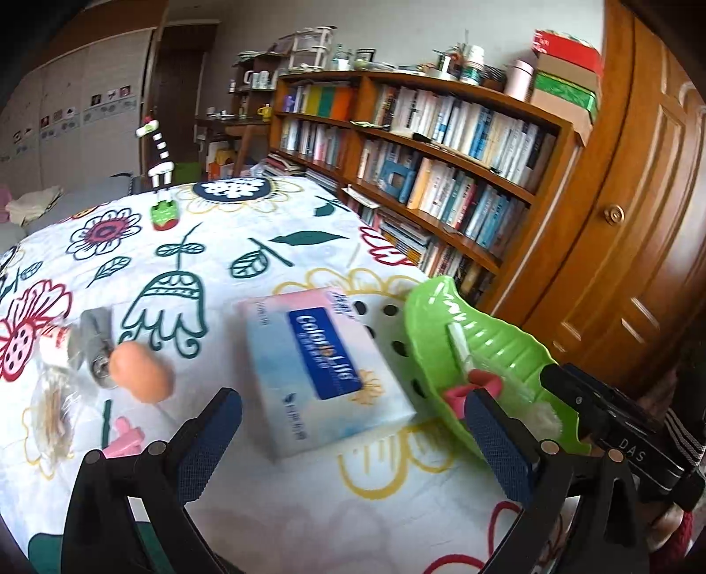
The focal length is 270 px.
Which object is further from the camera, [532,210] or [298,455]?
[532,210]

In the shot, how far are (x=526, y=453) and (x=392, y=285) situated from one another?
11.18 inches

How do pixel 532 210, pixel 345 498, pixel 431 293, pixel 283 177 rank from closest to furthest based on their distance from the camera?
pixel 345 498, pixel 431 293, pixel 283 177, pixel 532 210

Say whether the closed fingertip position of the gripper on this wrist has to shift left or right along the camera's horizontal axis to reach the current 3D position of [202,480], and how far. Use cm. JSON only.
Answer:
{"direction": "left", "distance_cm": 5.0}

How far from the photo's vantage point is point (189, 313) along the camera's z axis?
0.227 m

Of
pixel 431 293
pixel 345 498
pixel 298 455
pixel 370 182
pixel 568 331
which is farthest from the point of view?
pixel 370 182

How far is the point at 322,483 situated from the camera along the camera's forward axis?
6.24 inches

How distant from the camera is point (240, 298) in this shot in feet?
0.849

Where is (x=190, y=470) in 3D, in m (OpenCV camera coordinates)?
(-0.050, 0.049, 0.061)

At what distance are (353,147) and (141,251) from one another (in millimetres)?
1030

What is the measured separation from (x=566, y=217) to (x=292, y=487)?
40.56 inches

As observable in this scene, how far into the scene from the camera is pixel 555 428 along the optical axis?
18.1 cm

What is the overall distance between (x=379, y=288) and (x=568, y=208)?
2.757 ft

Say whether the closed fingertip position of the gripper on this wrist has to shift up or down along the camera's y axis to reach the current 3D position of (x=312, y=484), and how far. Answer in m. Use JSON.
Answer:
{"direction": "down", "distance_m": 0.082}

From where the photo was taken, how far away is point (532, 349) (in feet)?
0.858

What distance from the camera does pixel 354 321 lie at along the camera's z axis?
207mm

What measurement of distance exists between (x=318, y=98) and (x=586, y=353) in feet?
5.825

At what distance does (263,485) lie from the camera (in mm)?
147

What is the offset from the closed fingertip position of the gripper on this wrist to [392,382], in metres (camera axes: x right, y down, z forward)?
(0.025, 0.013, 0.045)

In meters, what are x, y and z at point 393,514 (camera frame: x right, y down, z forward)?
(0.027, 0.142, 0.150)

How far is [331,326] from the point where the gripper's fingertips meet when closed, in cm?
7.0

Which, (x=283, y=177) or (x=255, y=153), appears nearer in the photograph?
(x=283, y=177)

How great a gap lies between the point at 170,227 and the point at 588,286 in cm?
114.1

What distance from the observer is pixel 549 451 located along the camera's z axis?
0.199ft

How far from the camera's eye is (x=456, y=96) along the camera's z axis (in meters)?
0.669

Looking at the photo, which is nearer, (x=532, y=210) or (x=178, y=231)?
(x=178, y=231)

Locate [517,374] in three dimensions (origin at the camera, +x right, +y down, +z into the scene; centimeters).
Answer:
(18.2, 7.1, 26.0)
